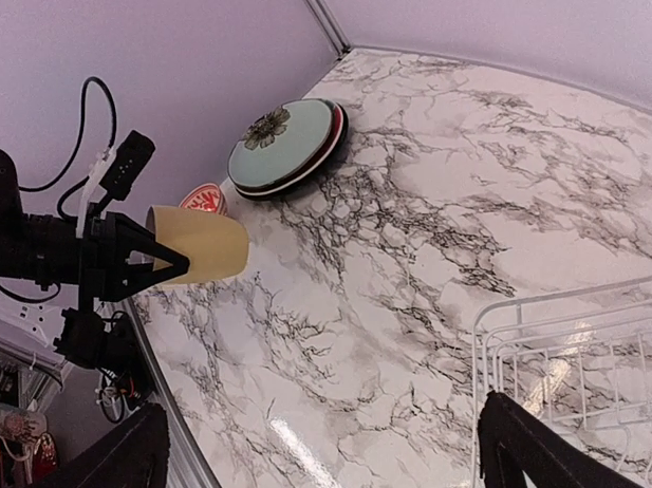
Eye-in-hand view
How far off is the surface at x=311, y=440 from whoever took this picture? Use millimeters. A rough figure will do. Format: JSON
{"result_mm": 349}
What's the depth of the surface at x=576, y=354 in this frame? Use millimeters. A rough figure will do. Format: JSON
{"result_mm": 268}
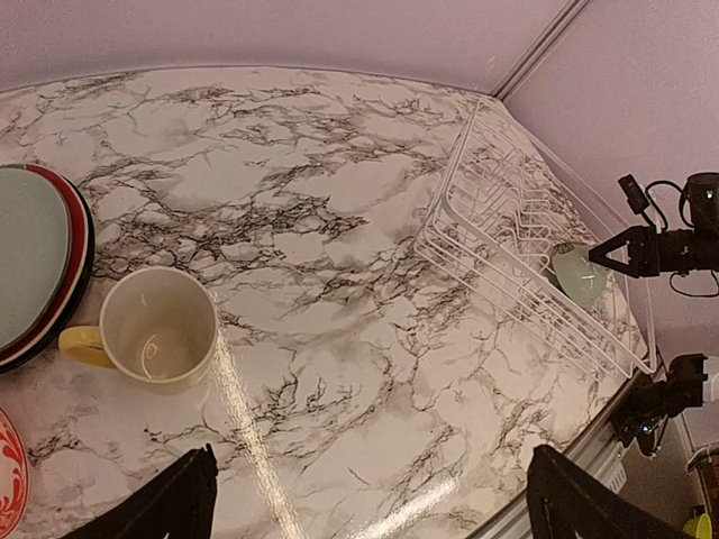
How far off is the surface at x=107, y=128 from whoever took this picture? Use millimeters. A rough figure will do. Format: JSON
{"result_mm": 367}
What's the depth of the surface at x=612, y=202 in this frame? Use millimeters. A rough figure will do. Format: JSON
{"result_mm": 713}
